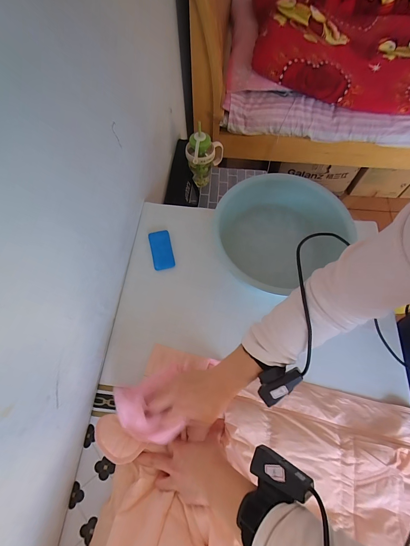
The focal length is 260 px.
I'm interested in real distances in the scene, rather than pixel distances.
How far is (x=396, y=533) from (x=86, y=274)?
73.2 centimetres

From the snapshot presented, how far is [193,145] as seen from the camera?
88.9cm

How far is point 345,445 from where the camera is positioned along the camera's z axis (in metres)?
0.444

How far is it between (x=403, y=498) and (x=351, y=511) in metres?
0.087

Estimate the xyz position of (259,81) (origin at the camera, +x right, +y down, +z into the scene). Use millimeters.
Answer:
(230, -809, 1089)

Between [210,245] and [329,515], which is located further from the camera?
[210,245]

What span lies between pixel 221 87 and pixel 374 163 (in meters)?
0.861

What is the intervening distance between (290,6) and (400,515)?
156.3 centimetres

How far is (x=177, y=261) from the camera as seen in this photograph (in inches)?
23.74

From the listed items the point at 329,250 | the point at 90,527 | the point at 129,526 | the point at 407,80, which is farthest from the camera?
the point at 407,80

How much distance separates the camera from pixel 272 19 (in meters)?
0.967

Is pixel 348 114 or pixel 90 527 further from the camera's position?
pixel 348 114

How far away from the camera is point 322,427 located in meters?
0.458

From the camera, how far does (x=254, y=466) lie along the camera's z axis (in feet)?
1.072

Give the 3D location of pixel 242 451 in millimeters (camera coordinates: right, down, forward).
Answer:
(63, 303, 435)

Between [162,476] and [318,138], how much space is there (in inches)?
53.53

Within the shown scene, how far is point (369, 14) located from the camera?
1442mm

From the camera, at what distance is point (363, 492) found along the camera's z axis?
419 millimetres

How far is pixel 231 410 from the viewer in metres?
0.466

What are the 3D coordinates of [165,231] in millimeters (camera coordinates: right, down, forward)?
(-97, -100, 626)

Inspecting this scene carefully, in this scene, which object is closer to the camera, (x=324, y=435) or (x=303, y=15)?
(x=324, y=435)

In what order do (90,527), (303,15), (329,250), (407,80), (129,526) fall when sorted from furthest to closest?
(407,80) > (303,15) > (329,250) > (90,527) > (129,526)

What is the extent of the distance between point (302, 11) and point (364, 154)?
64.5 cm
